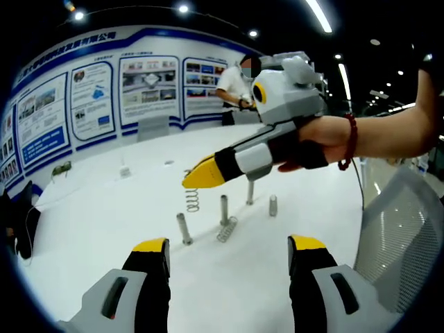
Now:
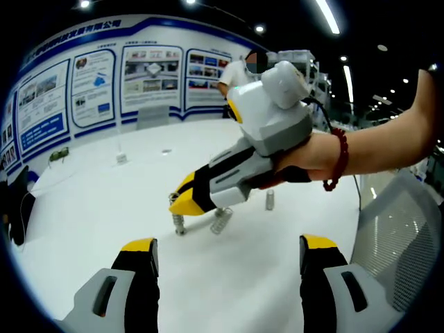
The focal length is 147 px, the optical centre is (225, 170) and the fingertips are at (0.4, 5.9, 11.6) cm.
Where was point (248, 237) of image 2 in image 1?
[253, 244]
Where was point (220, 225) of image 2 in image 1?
[226, 234]
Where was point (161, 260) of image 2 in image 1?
[172, 262]
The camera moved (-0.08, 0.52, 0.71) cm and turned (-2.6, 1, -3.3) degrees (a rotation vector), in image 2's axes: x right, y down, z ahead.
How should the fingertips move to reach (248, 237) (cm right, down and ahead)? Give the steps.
Same point in image 1: (253, 244)
Lens distortion: small
With the camera's turn undone = (253, 244) rotated by (2.6, -1, 3.3) degrees = (246, 237)
Shift in x = 246 - 248 = -2 px, too small to triangulate
Depth by eye ~ 20.6 cm
Right of the camera ~ 3.4 cm
Down from the camera ~ 10.3 cm
From the fingertips = (right, down, depth) - fingertips = (3.4, 10.3, 20.6) - (0.4, 5.9, 11.6) = (3.0, 4.4, 9.0) cm
Would closing now pinch that exact spot? no
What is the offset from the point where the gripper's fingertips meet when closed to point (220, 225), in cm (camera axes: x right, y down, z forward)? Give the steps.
Same point in image 1: (226, 234)
Lens distortion: small
With the camera's turn undone = (226, 234) rotated by (2.6, -1, 3.3) degrees = (220, 226)
Shift in y = 226 - 225 = 1 px, too small to triangulate
Depth by eye ~ 22.2 cm
Right of the camera ~ -0.9 cm
Down from the camera ~ 8.9 cm
From the fingertips = (right, down, depth) - fingertips = (-0.9, 8.9, 22.2) - (0.4, 5.9, 11.6) = (-1.3, 3.0, 10.6) cm
Would closing now pinch that exact spot? no
